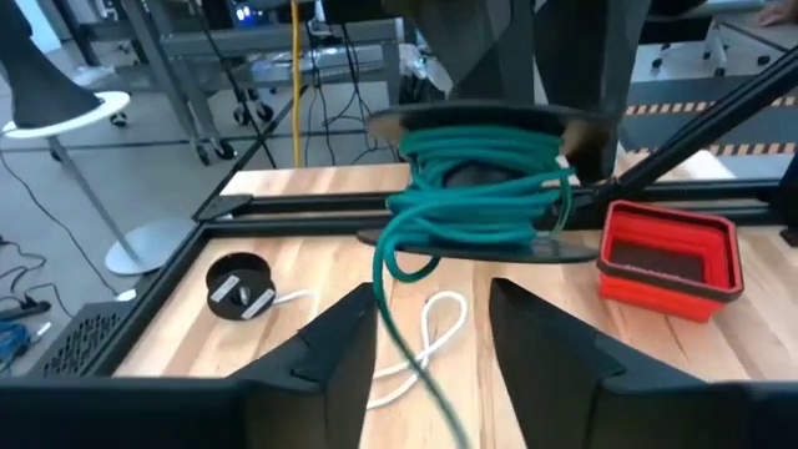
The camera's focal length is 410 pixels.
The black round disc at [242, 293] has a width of 2.6 in.
